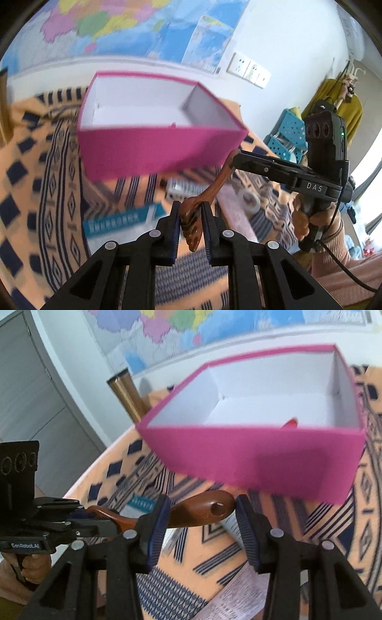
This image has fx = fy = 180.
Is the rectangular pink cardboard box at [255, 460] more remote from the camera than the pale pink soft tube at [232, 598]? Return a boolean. true
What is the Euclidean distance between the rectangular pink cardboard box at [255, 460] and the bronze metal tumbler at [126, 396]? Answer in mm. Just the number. 501
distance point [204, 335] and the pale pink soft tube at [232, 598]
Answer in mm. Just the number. 503
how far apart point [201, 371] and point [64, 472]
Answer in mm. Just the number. 1367
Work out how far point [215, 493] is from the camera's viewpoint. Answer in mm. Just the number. 123
